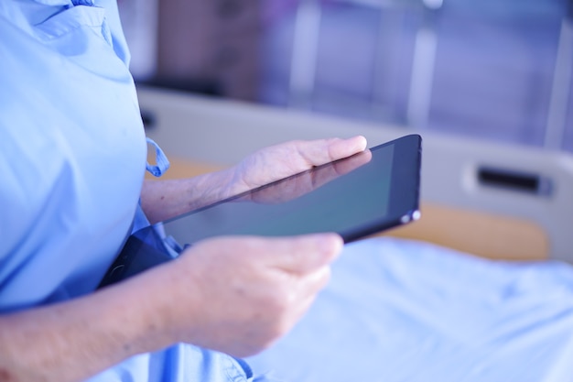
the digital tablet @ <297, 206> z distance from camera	693 mm
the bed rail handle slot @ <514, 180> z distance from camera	1183 mm
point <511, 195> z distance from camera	1176 mm
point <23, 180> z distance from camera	629 mm
